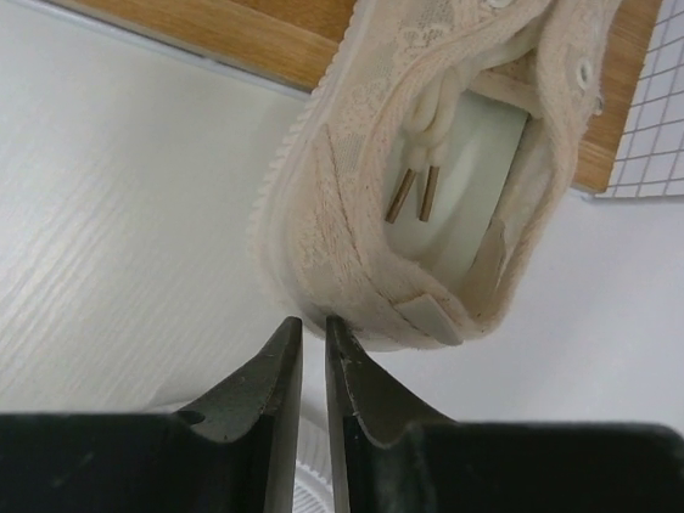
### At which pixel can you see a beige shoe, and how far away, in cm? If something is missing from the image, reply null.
<337, 199>, 12.7 cm

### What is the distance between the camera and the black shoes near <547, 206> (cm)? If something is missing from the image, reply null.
null

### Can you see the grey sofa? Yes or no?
No

